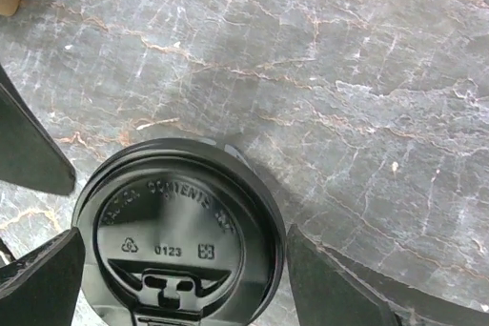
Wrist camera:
- Do you know how far the fingertips are from the black lid at column 177, row 220? In cm, please.
= 0.8
